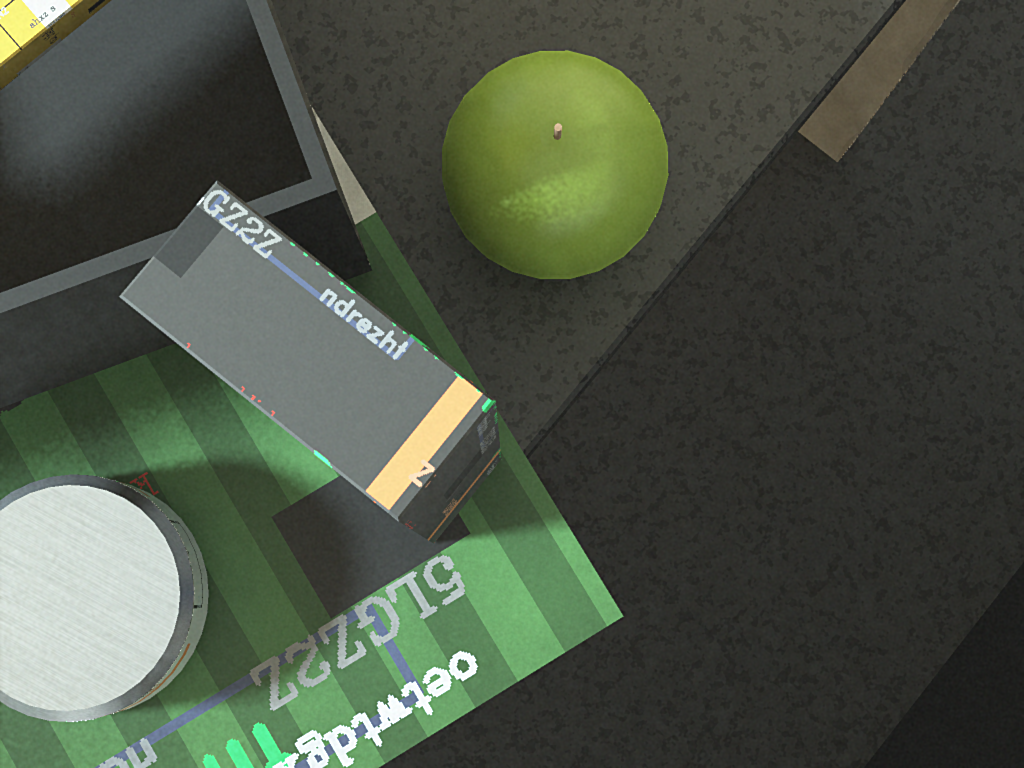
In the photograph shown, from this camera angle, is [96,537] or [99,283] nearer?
[99,283]

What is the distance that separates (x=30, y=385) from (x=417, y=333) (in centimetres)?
14.1

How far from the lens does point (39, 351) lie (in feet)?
1.74

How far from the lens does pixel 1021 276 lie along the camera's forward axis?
1294 millimetres

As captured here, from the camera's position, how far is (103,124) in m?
0.60

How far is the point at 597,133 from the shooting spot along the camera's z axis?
528 millimetres

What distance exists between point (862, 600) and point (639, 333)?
0.909ft

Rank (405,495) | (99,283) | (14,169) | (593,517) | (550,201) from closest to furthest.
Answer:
(405,495) → (99,283) → (550,201) → (14,169) → (593,517)

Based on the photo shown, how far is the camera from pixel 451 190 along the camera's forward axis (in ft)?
1.80

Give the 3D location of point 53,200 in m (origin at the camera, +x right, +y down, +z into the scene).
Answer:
(-0.172, -0.069, 0.597)

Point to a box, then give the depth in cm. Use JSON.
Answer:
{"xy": [321, 361], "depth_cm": 41.0}

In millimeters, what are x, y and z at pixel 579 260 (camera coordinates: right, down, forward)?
(23, -42, 545)

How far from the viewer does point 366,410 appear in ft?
1.34

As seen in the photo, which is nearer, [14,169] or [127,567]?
[127,567]

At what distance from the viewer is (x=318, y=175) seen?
0.48m

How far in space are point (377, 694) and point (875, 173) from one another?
85.8cm

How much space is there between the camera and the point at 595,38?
1.994 ft

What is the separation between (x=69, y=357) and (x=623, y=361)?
0.77 meters
